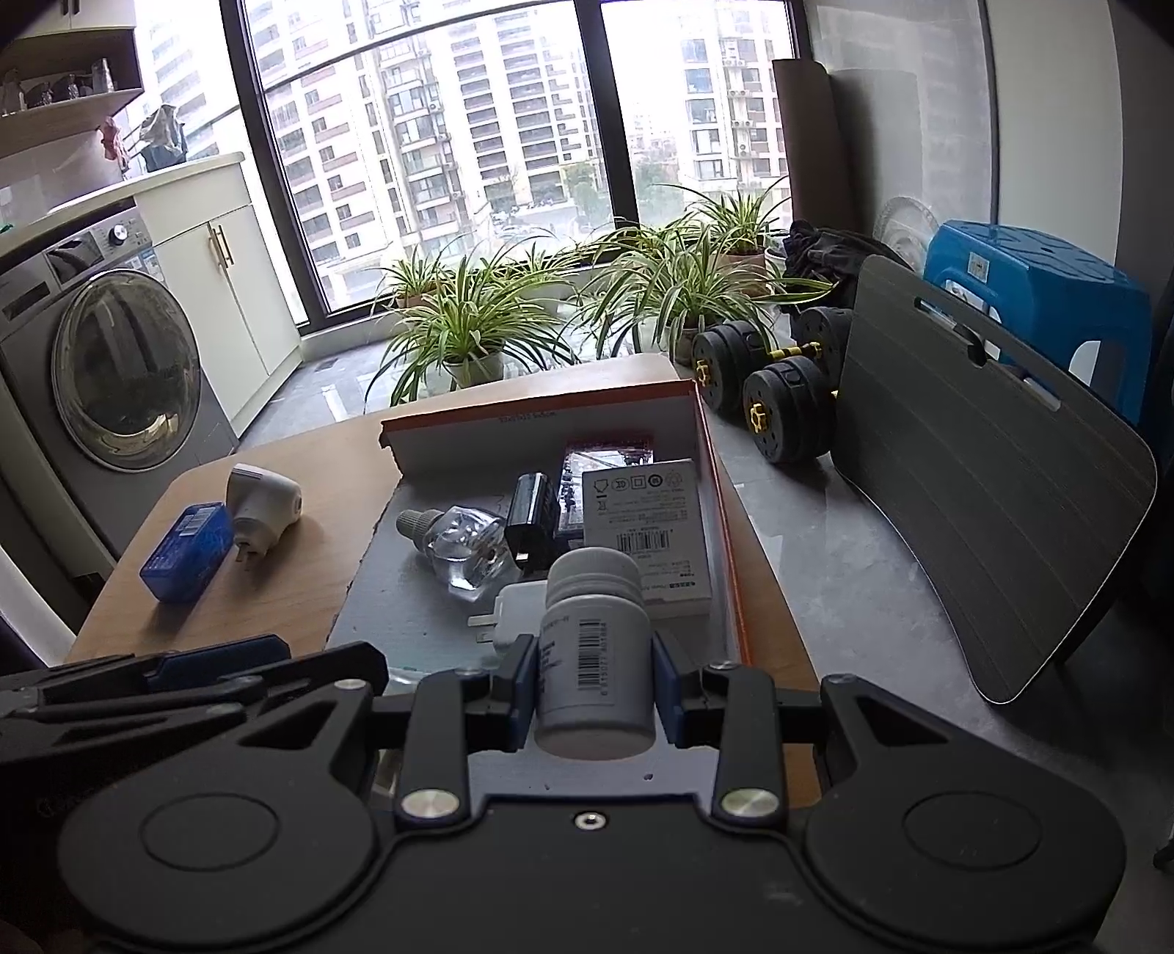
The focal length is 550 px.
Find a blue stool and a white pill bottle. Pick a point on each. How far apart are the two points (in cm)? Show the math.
Blue stool: at (1021, 263), depth ~ 43.0 cm
White pill bottle: at (596, 630), depth ~ 12.1 cm
Difference in the image plane ~ 58.4 cm
Depth difference = 43.0 - 12.1 = 30.9 cm
Straight-line distance = sqrt(difference in the image plane**2 + depth difference**2) = sqrt(58.4**2 + 30.9**2) = 66.1 cm
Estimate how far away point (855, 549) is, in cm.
77.1
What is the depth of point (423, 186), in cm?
158.9
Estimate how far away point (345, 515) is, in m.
0.39
